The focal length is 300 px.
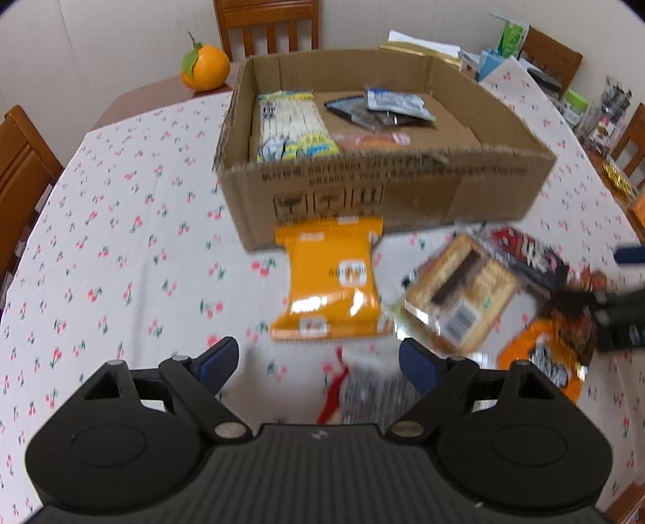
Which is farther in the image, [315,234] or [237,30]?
[237,30]

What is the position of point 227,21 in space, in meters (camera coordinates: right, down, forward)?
(-0.325, -0.888, 0.758)

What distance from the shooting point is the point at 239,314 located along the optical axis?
0.624 ft

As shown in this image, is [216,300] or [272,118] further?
[272,118]

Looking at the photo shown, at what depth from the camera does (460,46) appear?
3.238 feet

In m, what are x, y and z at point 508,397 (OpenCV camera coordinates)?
(0.054, 0.036, 0.067)

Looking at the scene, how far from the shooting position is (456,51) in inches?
14.27

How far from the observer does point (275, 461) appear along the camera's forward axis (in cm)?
5.0

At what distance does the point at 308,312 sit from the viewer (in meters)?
0.165

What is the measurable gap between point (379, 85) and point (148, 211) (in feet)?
1.055

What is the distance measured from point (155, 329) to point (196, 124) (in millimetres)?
269

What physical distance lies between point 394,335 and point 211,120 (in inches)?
12.98

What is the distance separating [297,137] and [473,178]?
14.7 centimetres

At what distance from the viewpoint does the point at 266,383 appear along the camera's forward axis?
16.6 centimetres

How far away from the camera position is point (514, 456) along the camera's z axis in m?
0.043

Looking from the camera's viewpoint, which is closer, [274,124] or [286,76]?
[274,124]

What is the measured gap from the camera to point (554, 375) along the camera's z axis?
0.147m

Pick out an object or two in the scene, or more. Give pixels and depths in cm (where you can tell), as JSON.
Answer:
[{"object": "black-and-red pack", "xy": [528, 253], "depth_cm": 18.7}, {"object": "white-and-red wrapper", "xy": [355, 387], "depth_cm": 16.5}, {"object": "clear-wrapped cake pack", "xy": [460, 298]}, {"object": "open cardboard box", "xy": [386, 193], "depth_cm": 18.3}, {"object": "orange snack pack", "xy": [332, 282], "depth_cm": 17.1}, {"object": "yellow-and-white noodle pack", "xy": [290, 125], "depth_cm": 25.5}]
